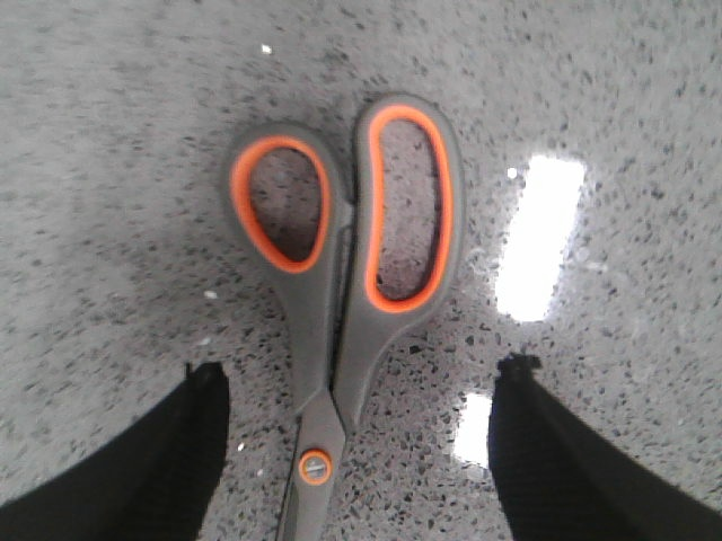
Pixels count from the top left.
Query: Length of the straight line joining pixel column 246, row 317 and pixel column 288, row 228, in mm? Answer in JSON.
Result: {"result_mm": 33}
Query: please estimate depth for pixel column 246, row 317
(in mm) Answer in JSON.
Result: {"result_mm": 188}
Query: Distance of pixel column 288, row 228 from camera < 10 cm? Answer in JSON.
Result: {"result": false}
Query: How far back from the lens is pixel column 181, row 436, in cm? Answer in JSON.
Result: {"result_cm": 8.6}
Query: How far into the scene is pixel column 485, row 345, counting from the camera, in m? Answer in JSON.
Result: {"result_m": 0.182}
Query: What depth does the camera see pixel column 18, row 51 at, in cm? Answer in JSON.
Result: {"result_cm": 19.0}
